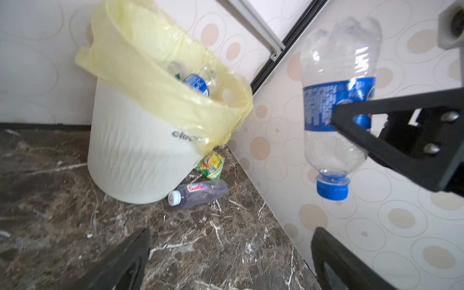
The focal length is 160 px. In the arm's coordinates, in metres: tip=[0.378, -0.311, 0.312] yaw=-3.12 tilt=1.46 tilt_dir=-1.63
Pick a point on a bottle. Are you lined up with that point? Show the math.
Bottle: at (336, 100)
Going straight down, the gripper lands: below the image
Gap right in the image ≈ 0.053 m
Gap up in the image ≈ 0.090 m
Image right, in the arm's axes = (cos(yaw), sin(yaw)) = (cos(-3.12), sin(-3.12)) = (-1.000, -0.022)
Image up, in the arm's axes = (-sin(yaw), cos(yaw)) = (0.022, -1.000)
Move = gap right × image right + gap up × image up = 0.053 × (-1.000, -0.022) + 0.090 × (0.022, -1.000) = (-0.051, -0.091) m
Goal = tip + move = (0.378, -0.311) + (-0.051, -0.091) = (0.327, -0.402) m
Length of the move = √((-0.051)² + (-0.091)²) = 0.104 m
Lined up (within 0.02 m)? 0.104 ≥ 0.02, so no
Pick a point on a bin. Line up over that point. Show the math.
Bin: at (130, 151)
Going straight down, the gripper lands: below the image
Gap right in the image ≈ -0.092 m
Gap up in the image ≈ 0.163 m
Image right, in the arm's axes = (cos(yaw), sin(yaw)) = (cos(-3.12), sin(-3.12)) = (-1.000, -0.022)
Image up, in the arm's axes = (-sin(yaw), cos(yaw)) = (0.022, -1.000)
Move = gap right × image right + gap up × image up = -0.092 × (-1.000, -0.022) + 0.163 × (0.022, -1.000) = (0.096, -0.161) m
Goal = tip + move = (0.378, -0.311) + (0.096, -0.161) = (0.474, -0.472) m
Length of the move = √(0.096² + (-0.161)²) = 0.187 m
Already lined up (within 0.02 m)? 0.187 ≥ 0.02, so no
